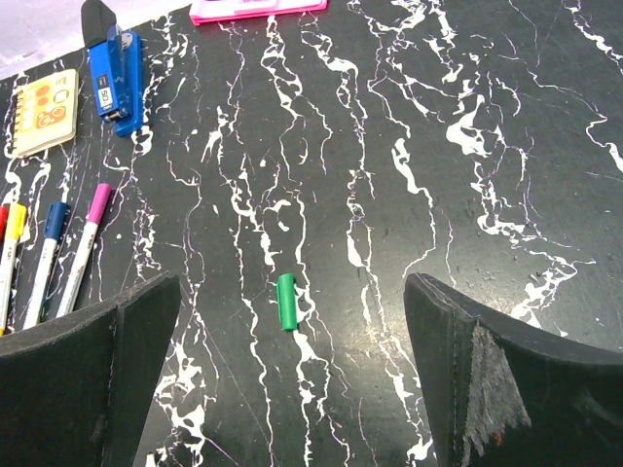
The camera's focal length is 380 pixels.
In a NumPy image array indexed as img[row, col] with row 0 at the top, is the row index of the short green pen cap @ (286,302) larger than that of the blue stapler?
yes
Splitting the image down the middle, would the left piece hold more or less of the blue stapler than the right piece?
more
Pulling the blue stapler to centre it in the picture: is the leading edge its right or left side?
right
